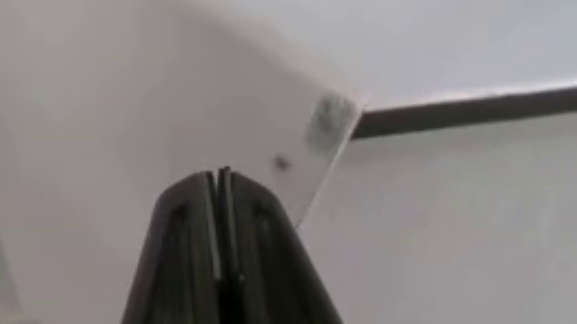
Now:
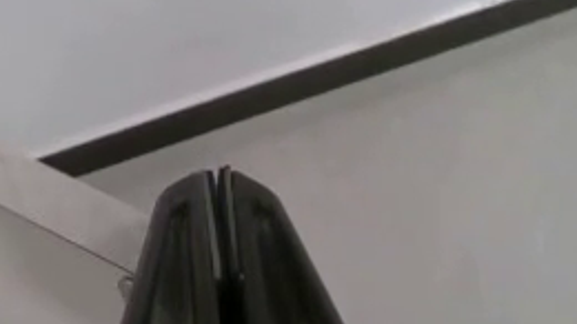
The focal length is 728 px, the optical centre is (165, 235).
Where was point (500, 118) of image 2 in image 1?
[469, 193]
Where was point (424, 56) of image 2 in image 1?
[416, 130]
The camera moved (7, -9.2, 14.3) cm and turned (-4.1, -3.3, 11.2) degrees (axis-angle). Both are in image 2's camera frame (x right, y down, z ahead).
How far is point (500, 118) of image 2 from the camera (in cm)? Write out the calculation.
Match in image 1: (469, 193)
Lens distortion: small
With the camera's turn undone = (469, 193) rotated by (4.1, 3.3, -11.2) degrees = (503, 74)
Parallax in y = 74 - 118 = -44 px
Pixels from centre = 74 - 235 = -161 px
Depth = (focal length * move down - pixels from centre * move ahead) / parallax = (728 * (-9.2) - (-161) * 14.3) / (-44) = (-6697.6 - (-2302.3)) / (-44) = -4395.3 / (-44) = 99.9 cm
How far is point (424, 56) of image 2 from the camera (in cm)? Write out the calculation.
Match in image 1: (416, 130)
Lens distortion: small
With the camera's turn undone = (416, 130) rotated by (4.1, 3.3, -11.2) degrees = (436, 21)
Parallax in y = 21 - 56 = -35 px
Pixels from centre = 21 - 235 = -214 px
Depth = (focal length * move down - pixels from centre * move ahead) / parallax = (728 * (-9.2) - (-214) * 14.3) / (-35) = (-6697.6 - (-3060.2)) / (-35) = -3637.4 / (-35) = 103.9 cm
